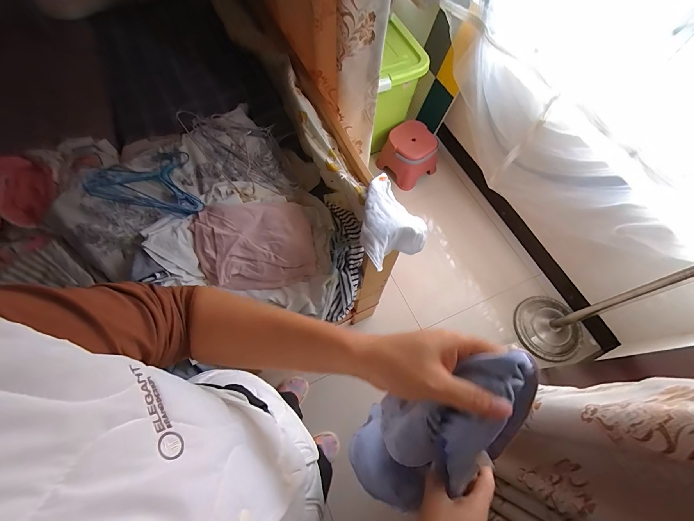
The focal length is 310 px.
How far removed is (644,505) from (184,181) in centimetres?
116.8

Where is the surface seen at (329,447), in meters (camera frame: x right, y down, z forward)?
(-0.063, 0.683, 1.134)

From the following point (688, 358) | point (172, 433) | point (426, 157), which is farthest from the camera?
point (426, 157)

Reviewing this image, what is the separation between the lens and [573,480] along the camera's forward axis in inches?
24.52

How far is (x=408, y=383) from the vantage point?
0.249 m

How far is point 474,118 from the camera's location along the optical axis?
1.402m

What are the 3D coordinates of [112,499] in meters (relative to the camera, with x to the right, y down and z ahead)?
(-0.116, 0.118, 0.153)

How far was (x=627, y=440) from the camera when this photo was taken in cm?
40.7

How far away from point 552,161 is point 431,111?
30.98 inches

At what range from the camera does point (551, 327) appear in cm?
129.8

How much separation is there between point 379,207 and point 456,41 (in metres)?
1.165

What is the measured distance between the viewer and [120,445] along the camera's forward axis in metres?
0.172

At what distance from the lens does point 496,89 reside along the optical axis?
1.276m

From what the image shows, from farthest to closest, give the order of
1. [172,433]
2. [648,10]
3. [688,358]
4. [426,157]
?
[426,157]
[648,10]
[688,358]
[172,433]

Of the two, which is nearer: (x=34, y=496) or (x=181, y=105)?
(x=34, y=496)

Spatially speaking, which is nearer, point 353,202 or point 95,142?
point 353,202

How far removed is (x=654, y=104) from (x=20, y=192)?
183.9cm

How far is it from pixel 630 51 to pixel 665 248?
59.1 cm

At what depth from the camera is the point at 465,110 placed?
1.443 meters

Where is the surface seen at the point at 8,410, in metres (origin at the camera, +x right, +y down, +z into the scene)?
(-0.158, 0.070, 0.145)

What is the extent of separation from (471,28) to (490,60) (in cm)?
15.4

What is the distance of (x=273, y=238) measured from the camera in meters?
0.827
